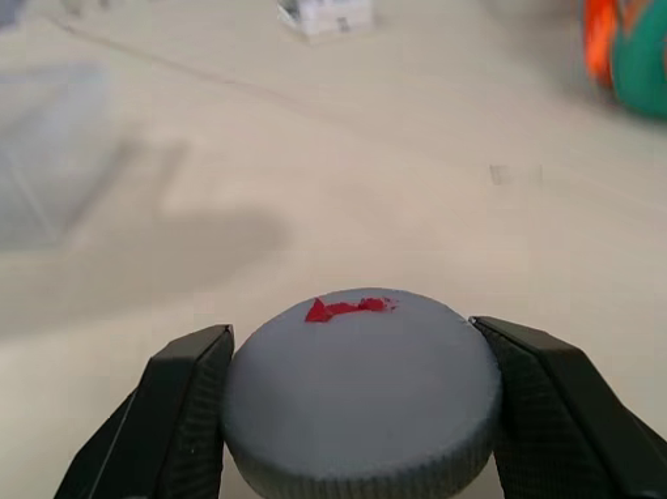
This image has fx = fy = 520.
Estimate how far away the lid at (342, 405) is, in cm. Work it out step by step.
Real size ≈ 4.3 cm
Edge pixels: (222, 405), (500, 405)
Size in pixels = 500 - 222 = 278 px
Distance = focal length * real size / size in pixels = 520 * 4.3 / 278 = 8.0 cm
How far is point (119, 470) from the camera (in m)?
0.060
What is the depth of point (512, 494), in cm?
7.9
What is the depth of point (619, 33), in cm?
22.5
